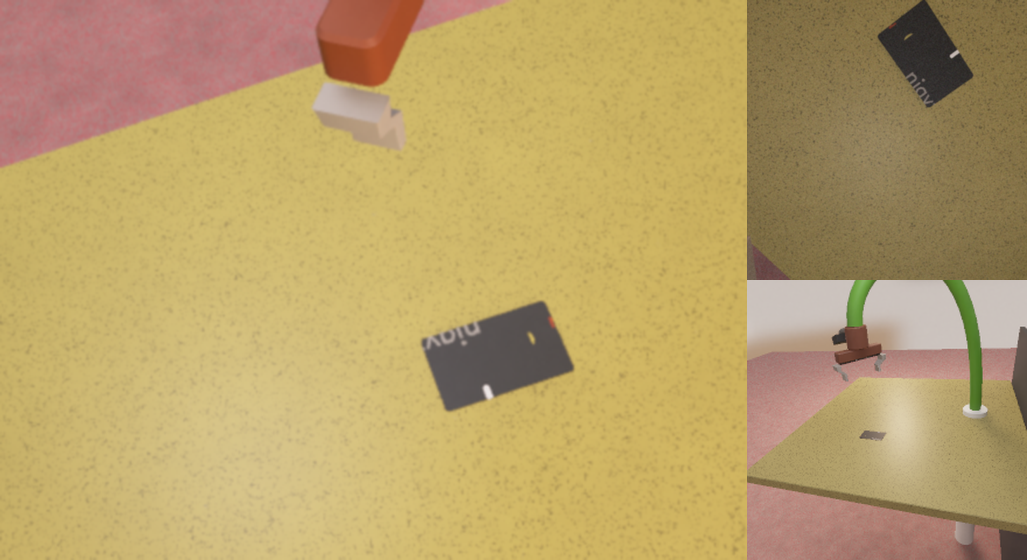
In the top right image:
the point at (806, 8) range from camera: 29.8 cm
shallower of the card near (925, 54) and the point at (781, 277): the card near (925, 54)
the point at (752, 210) camera distance: 36.4 cm
the point at (1011, 111) observed depth: 33.3 cm
3D dist the card near (925, 54) to the point at (806, 8): 11.6 cm
